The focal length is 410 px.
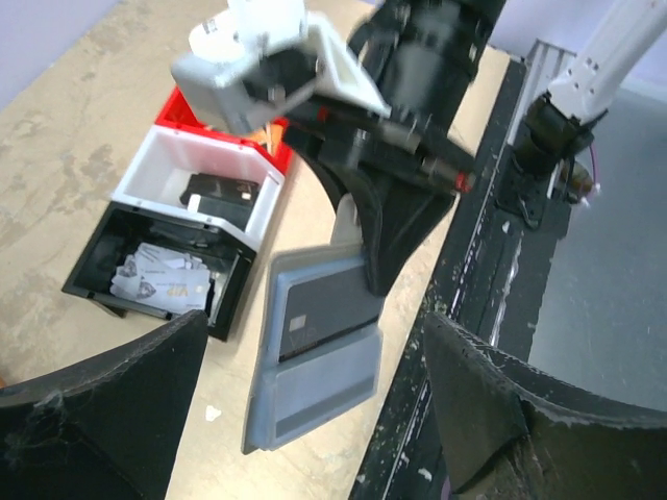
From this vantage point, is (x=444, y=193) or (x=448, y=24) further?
(x=444, y=193)

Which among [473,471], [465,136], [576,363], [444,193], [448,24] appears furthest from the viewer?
[465,136]

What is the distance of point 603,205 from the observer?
62.4cm

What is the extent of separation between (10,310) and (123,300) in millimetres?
188

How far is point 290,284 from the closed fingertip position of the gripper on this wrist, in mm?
64

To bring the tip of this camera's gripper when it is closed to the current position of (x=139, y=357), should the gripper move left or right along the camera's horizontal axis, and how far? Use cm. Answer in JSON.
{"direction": "left", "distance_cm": 4.0}

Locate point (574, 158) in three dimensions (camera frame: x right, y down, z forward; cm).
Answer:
(36.7, -14.7, 62.4)

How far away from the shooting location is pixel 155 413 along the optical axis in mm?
105

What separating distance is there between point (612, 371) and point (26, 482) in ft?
2.027

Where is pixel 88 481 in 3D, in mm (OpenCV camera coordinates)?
(-48, 44, 76)

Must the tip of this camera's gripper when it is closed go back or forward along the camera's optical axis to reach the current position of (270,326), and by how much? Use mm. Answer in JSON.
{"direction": "forward", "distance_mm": 69}

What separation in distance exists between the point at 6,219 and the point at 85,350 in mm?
229

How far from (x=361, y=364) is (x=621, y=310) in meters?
0.462

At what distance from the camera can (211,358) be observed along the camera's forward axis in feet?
1.616

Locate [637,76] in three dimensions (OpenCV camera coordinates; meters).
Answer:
(0.549, -0.326, 0.737)

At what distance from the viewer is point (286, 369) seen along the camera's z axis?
23.3 centimetres

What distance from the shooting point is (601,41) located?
0.435m

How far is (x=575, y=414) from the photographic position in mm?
60

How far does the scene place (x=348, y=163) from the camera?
175mm

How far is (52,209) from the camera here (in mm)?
558

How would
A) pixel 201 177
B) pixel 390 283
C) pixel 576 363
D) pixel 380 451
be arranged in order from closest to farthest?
1. pixel 390 283
2. pixel 380 451
3. pixel 576 363
4. pixel 201 177

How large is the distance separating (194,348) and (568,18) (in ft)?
2.838

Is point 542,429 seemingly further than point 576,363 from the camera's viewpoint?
No

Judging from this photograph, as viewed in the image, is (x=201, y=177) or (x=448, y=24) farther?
(x=201, y=177)

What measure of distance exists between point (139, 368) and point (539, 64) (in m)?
0.864

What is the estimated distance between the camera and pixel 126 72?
2.194 feet

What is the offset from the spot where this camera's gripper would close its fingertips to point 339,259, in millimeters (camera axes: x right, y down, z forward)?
(8, -21, 83)
